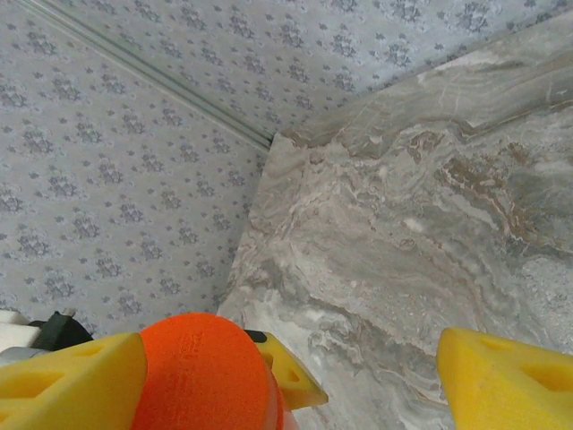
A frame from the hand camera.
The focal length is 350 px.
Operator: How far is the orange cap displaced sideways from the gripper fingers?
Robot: left by 22 millimetres
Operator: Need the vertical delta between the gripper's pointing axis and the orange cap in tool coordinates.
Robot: down by 10 millimetres
